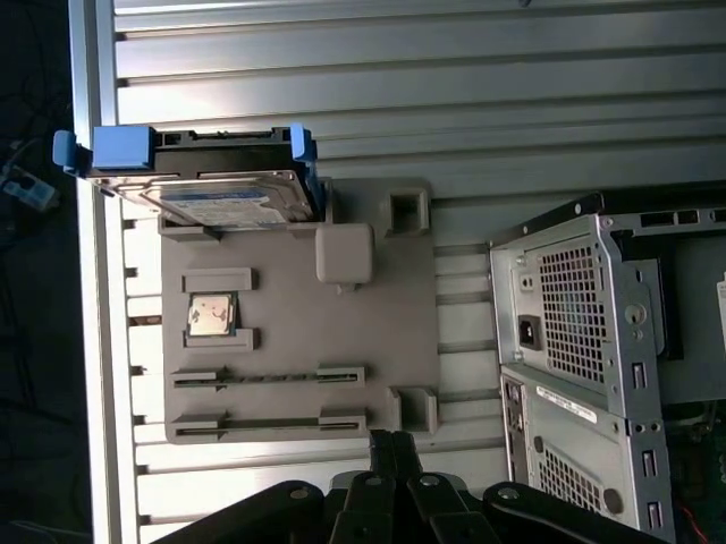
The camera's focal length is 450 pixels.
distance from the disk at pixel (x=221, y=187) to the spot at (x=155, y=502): 10.9 in
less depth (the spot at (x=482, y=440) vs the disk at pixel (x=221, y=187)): The disk at pixel (x=221, y=187)
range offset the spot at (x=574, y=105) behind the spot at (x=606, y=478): 6.4 in
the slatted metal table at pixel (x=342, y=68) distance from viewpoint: 14.7 in
